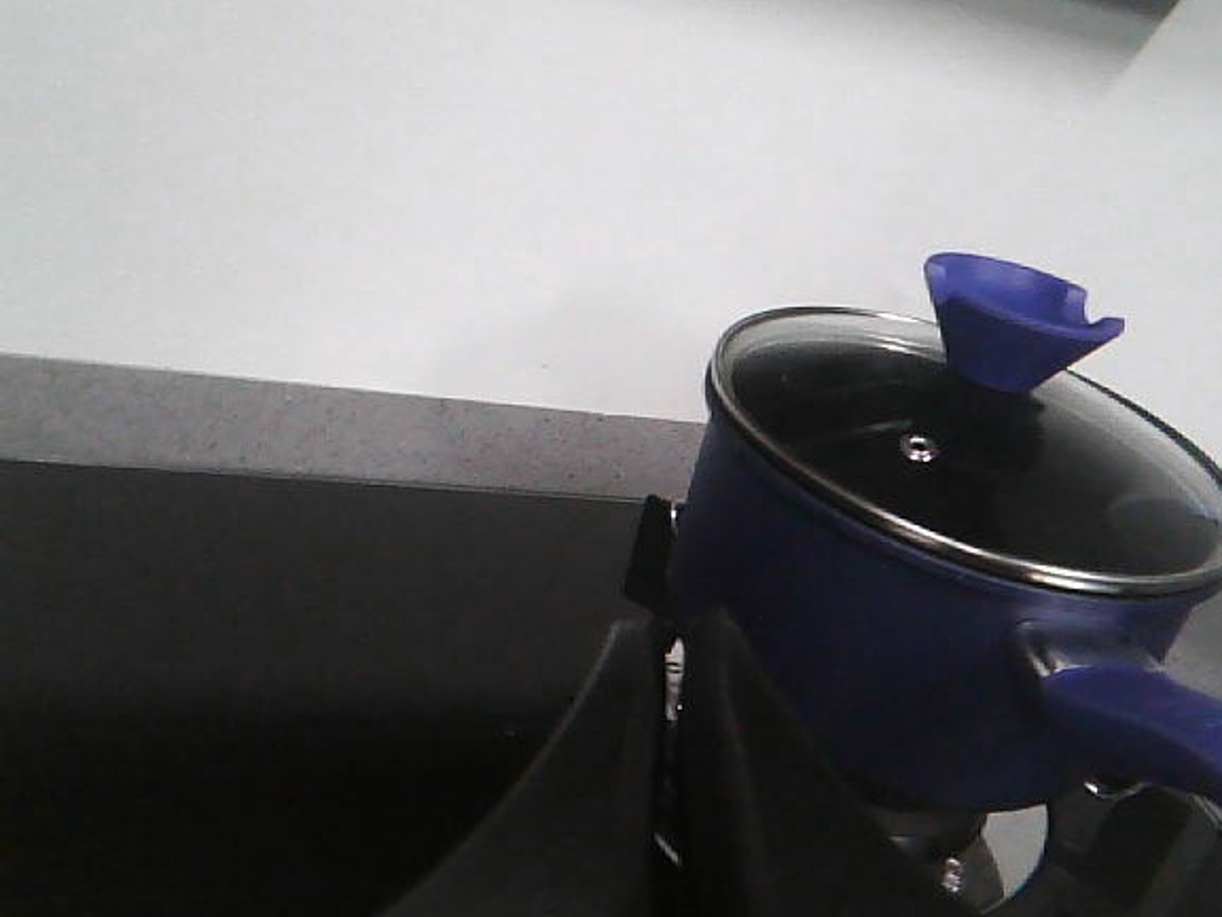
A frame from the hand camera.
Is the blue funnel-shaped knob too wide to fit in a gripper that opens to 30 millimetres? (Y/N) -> Y.
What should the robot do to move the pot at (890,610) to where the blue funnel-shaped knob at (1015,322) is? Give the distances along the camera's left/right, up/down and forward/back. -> Right by 37 millimetres, up by 76 millimetres, forward by 14 millimetres.
